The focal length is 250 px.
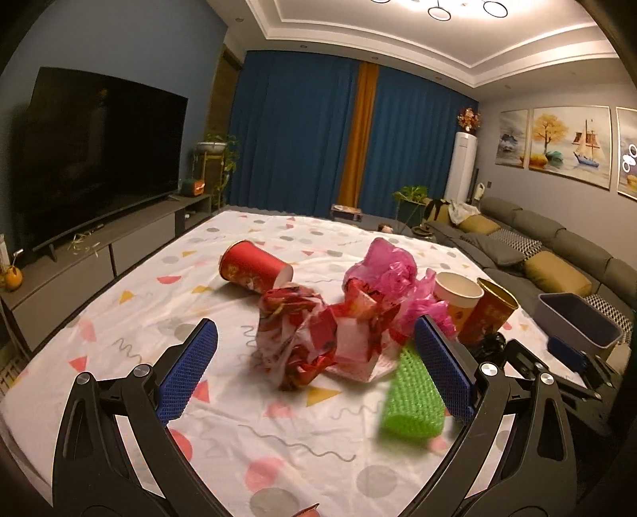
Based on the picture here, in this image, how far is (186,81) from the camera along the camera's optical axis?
1.589m

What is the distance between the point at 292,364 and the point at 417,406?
113 mm

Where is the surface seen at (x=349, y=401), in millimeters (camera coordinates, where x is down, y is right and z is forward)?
(136, 31, 192)

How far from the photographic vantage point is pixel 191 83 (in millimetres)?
1671

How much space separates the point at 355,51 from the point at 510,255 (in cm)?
303.2

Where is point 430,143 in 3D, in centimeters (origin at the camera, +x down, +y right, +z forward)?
(-162.1, 168.4, 302.5)

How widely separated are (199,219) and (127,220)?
0.790 metres

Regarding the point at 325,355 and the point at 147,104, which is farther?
the point at 147,104

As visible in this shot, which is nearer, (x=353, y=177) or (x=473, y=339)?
(x=473, y=339)

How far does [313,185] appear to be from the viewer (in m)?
3.300

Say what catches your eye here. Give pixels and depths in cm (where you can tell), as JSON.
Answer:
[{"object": "TV", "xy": [95, 154]}, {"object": "green foam net", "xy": [412, 397]}, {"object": "patterned white tablecloth", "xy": [139, 317], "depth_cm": 23.0}, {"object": "upright cream cup", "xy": [457, 296], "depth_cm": 24.9}, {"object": "upright red-gold cup", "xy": [491, 314], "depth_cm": 24.8}, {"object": "pink plastic bag", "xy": [385, 270], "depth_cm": 29.9}]

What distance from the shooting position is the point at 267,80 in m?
2.749

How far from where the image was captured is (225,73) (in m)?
2.357

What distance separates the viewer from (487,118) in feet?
8.306

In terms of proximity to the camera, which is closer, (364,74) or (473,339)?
(473,339)

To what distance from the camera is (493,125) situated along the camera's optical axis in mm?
2418

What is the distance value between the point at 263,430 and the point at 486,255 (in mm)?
2114

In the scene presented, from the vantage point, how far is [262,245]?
507mm
